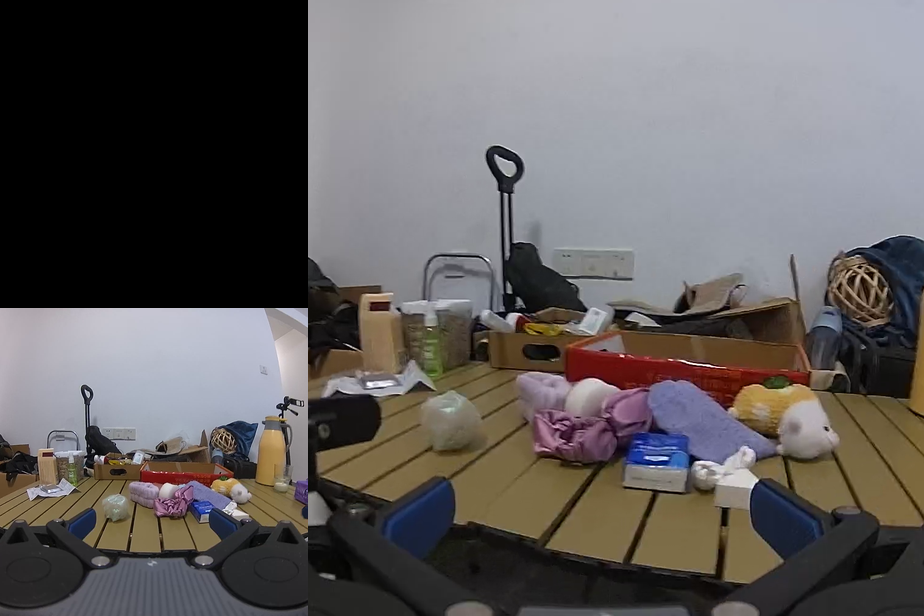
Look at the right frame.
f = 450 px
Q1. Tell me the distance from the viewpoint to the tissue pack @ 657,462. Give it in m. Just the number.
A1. 0.357

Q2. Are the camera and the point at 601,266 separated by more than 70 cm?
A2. yes

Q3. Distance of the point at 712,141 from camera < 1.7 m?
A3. yes

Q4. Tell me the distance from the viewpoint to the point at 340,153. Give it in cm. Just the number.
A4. 161.2

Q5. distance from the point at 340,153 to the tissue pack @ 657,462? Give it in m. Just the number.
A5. 1.923

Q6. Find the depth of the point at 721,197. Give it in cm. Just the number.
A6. 128.4

